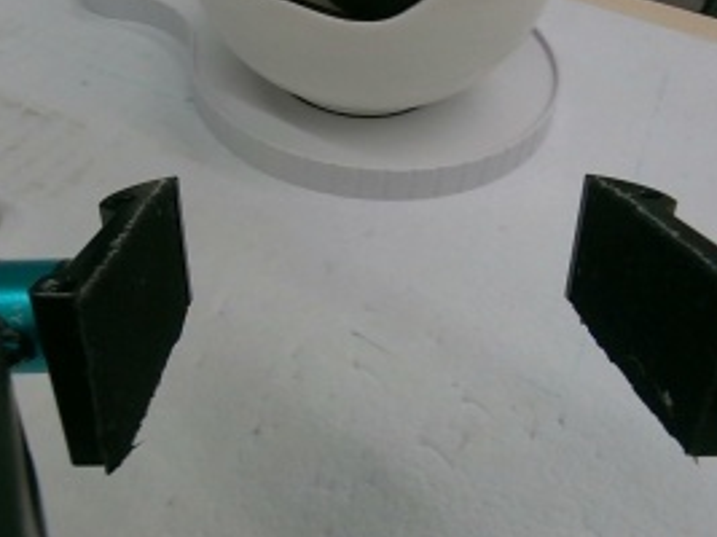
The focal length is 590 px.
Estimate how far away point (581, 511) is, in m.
0.152
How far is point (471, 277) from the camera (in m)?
0.201
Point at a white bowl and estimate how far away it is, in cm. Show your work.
Location: (382, 65)
Edges: (210, 20), (535, 20)
Apparent size = 535 − 210 = 325 px
Physical size ≈ 11.2 cm
Depth = focal length × physical size ÷ apparent size = 590 × 11.2 ÷ 325 = 20.3 cm
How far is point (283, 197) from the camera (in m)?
0.221
